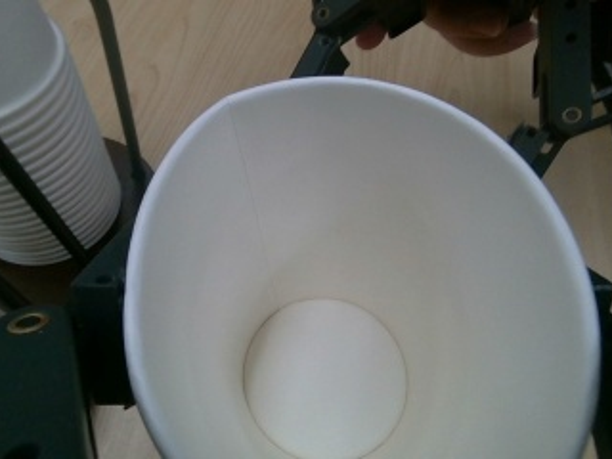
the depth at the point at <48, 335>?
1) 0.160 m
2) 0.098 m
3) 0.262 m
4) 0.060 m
4) 0.060 m
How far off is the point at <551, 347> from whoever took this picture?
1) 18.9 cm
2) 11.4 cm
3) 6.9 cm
3) 6.9 cm
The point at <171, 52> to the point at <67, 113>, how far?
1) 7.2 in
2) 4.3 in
1) 7.2 in
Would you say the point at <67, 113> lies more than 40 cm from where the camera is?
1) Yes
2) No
2) No
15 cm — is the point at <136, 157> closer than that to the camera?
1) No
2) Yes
1) No
